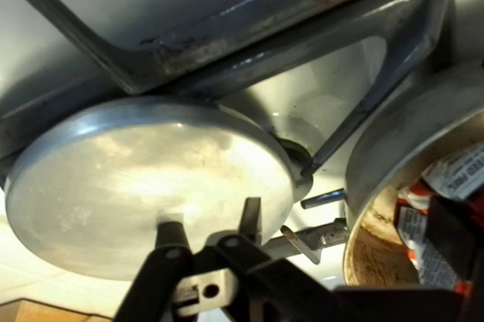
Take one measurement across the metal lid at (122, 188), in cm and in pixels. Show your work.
Actual size ≈ 14.0 cm
Edges: (8, 221), (279, 145)
Size in pixels = √((279 - 8)² + (221 - 145)²) = 281 px
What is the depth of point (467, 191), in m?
0.14
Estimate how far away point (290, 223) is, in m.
0.32
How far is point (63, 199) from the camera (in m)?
0.16
